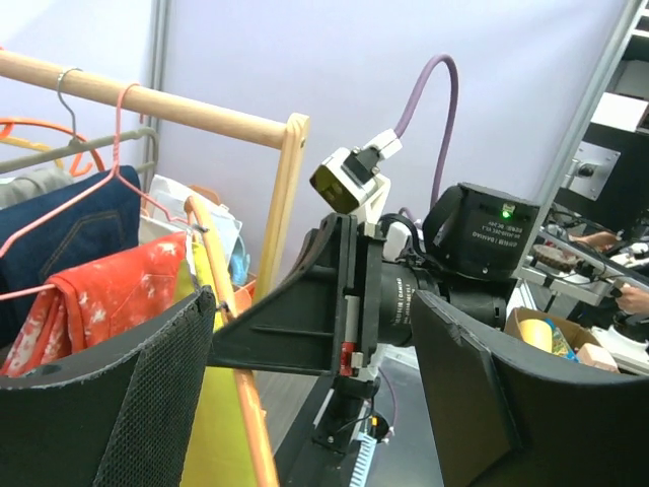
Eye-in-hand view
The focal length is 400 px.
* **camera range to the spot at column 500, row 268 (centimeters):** 25.8
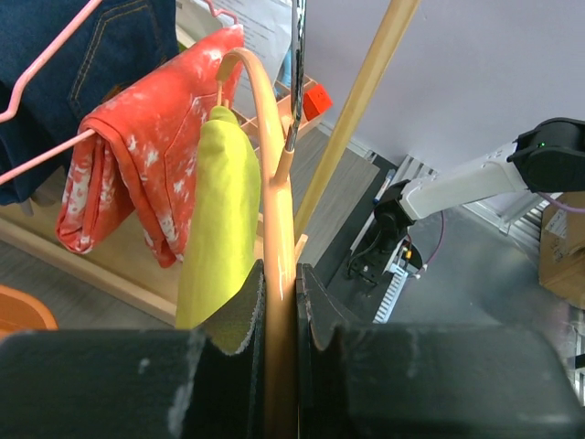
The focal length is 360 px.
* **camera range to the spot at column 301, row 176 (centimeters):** 83.8
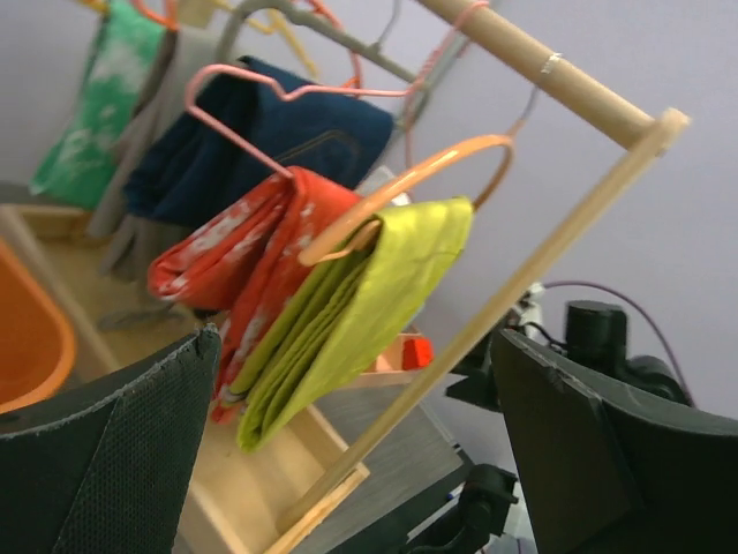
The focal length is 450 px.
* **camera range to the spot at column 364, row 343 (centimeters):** 40.2
